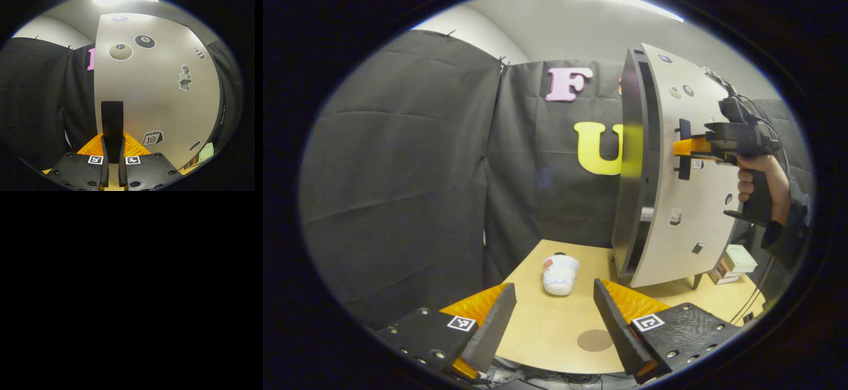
Q1. depth from camera for the dark upright door handle @ x=112, y=127
Use m.
A1. 0.11 m

Q2. Guess how far point x=136, y=111 is from the lens. Use m.
A2. 0.14 m

Q3. How far does point x=166, y=78 sit from the dark upright door handle @ x=112, y=127? Use m.
A3. 0.13 m

